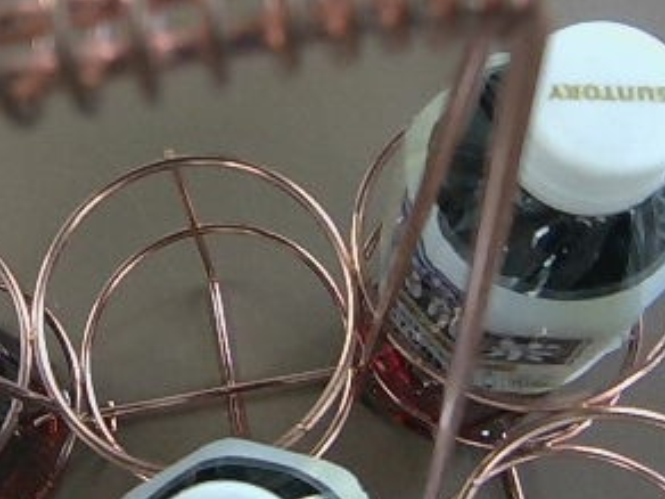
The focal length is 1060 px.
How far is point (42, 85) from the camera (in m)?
0.079
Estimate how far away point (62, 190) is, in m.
0.425
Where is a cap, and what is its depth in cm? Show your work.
Location: (613, 124)
Edges: (592, 215), (633, 27)
Span in pixels = √((633 − 592)² + (215 − 27)²) = 192 px
True span ≈ 3.4 cm
Depth = focal length × true span / span in pixels = 1060 × 3.4 / 192 = 18.8 cm
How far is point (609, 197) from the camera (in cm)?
18.7
